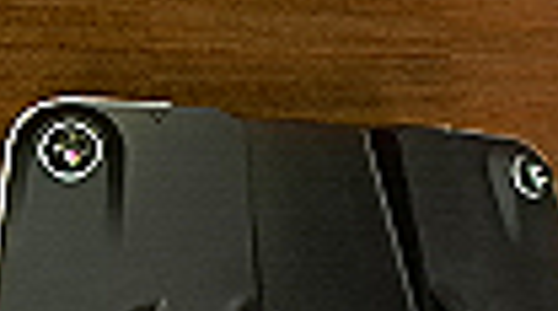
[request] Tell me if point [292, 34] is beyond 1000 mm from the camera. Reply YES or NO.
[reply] NO
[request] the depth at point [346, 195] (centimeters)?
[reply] Approx. 57.4 cm
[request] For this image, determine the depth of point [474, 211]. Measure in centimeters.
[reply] Approx. 59.2 cm
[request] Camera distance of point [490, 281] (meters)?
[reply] Approx. 0.571 m
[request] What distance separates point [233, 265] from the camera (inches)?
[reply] Approx. 18.0 in
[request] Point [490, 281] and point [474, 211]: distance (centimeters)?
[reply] Approx. 7.7 cm
